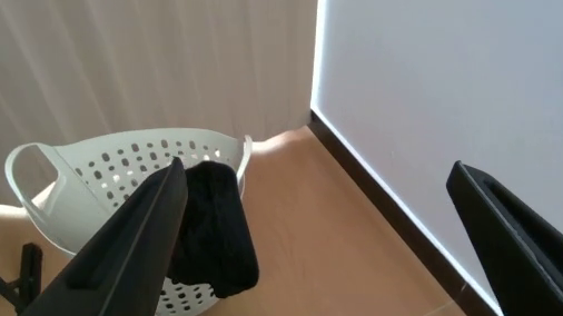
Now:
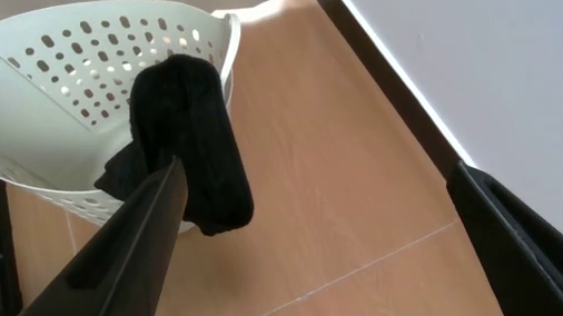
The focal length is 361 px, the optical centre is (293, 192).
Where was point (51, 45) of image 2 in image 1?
[107, 159]
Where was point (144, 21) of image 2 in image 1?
[178, 143]
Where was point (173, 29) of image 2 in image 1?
[199, 148]
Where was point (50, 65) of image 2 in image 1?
[103, 174]
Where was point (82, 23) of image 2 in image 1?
[133, 145]
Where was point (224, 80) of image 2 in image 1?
[238, 179]
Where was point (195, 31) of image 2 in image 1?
[217, 150]
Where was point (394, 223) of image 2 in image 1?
[385, 309]
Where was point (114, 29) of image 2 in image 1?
[155, 149]
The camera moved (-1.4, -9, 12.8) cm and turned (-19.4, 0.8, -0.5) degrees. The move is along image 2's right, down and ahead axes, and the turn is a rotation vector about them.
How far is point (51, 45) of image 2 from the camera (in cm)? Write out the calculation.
Same point in image 1: (107, 159)
Lens distortion: too large to triangulate
Depth ~ 64.8 cm
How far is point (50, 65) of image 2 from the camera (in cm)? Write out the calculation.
Same point in image 1: (103, 174)
Lens distortion: too large to triangulate
Depth ~ 65.7 cm
